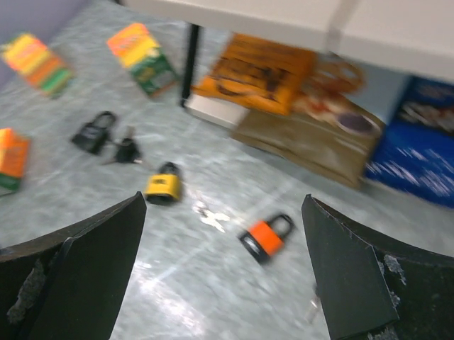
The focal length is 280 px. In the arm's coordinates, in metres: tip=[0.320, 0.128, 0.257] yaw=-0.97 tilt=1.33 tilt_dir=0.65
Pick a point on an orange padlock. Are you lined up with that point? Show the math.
Orange padlock: at (260, 240)
Spot straight below the gripper: (272, 262)
Error right in the picture: about -0.011 m
Error up in the picture: about 0.025 m
Picture right, in the arm's axes = (cos(yaw), sin(yaw)) = (cos(-0.97), sin(-0.97)) = (0.565, -0.825)
Picture up, in the arm's axes = (-sin(yaw), cos(yaw)) = (0.825, 0.565)
Move = error right * picture right + error up * picture up = -0.011 * (0.565, -0.825) + 0.025 * (0.825, 0.565) = (0.014, 0.023) m
Target = tip + move = (0.320, 0.128) + (0.014, 0.023) = (0.334, 0.151) m
Length of the move = sqrt(0.014^2 + 0.023^2) = 0.027 m
Lined up (within 0.02 m)? 0.027 >= 0.02, so no
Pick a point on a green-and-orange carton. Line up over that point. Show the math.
Green-and-orange carton: at (139, 53)
Spot straight below the gripper: (272, 262)
Error right in the picture: about -0.206 m
Error up in the picture: about 0.351 m
Picture right, in the arm's axes = (cos(yaw), sin(yaw)) = (cos(-0.97), sin(-0.97)) = (0.565, -0.825)
Picture up, in the arm's axes = (-sin(yaw), cos(yaw)) = (0.825, 0.565)
Move = error right * picture right + error up * picture up = -0.206 * (0.565, -0.825) + 0.351 * (0.825, 0.565) = (0.173, 0.368) m
Target = tip + move = (0.320, 0.128) + (0.173, 0.368) = (0.493, 0.496) m
Length of the move = sqrt(0.173^2 + 0.368^2) = 0.407 m
Lined up to begin with (within 0.02 m)? 0.407 >= 0.02, so no
